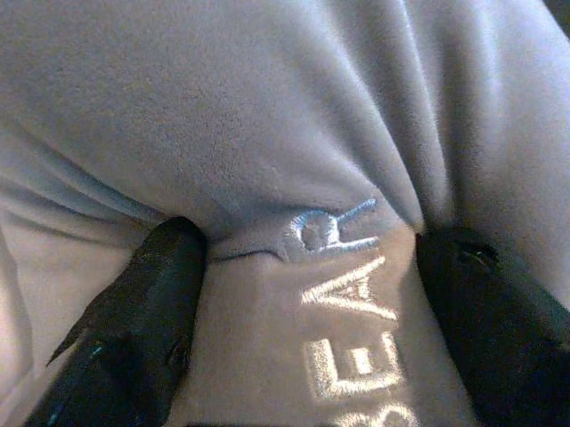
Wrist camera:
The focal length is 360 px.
Which has the larger distance to the camera, the spot at pixel column 512, row 109 or the spot at pixel column 156, row 25?
the spot at pixel column 512, row 109
How long would a straight line from the spot at pixel column 156, row 25 to the spot at pixel column 512, row 109 be? A rough figure will do.
roughly 8 cm
Estimate how far from the lens the spot at pixel column 15, row 200 is. A rough figure will do.
roughly 9 cm
The spot at pixel column 383, row 83 is how far from the camera? A rough figure will do.
roughly 7 cm
how far away is the spot at pixel column 470, row 302 from the camera in this shot
A rough figure will do.
roughly 7 cm
What's the distance from my viewpoint to the spot at pixel column 252, row 208? A rough figure will do.
roughly 8 cm
Based on this photo, what's the distance between the spot at pixel column 463, row 303 and the spot at pixel column 15, row 200? A rough figure will do.
roughly 11 cm
The spot at pixel column 463, row 303 is how far from the camera? A rough figure will do.
roughly 7 cm
